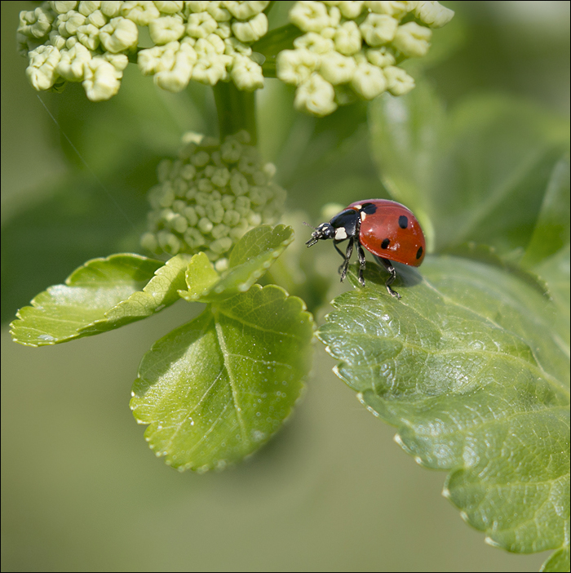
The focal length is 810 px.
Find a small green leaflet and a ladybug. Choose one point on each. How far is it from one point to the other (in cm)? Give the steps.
Small green leaflet: pixel (225, 379), depth ≈ 5.0 cm
Ladybug: pixel (375, 236), depth ≈ 5.3 cm
Gap across the image ≈ 1.3 cm
Depth gap = 5.3 - 5.0 = 0.3 cm
Distance = √(gap across the image² + depth gap²) = √(1.3² + 0.3²) = 1.3 cm
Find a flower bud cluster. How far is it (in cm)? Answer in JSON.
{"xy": [211, 198], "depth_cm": 5.5}
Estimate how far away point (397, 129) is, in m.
0.070
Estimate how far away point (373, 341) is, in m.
0.049
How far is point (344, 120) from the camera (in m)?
0.068
